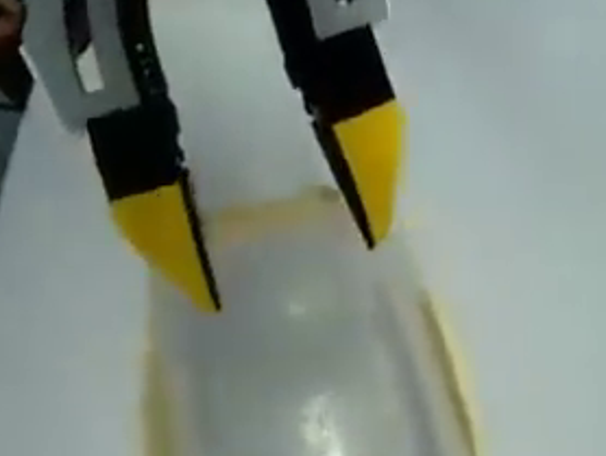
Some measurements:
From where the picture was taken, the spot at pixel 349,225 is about 27.4 centimetres away.
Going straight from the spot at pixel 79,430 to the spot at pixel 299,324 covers 13.7 centimetres.
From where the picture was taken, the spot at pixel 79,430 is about 21.3 centimetres away.
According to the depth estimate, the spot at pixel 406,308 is 24.3 centimetres from the camera.
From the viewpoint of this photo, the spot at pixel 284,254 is 26.5 centimetres away.
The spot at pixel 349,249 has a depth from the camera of 26.5 centimetres.
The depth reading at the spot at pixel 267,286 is 25.5 centimetres.
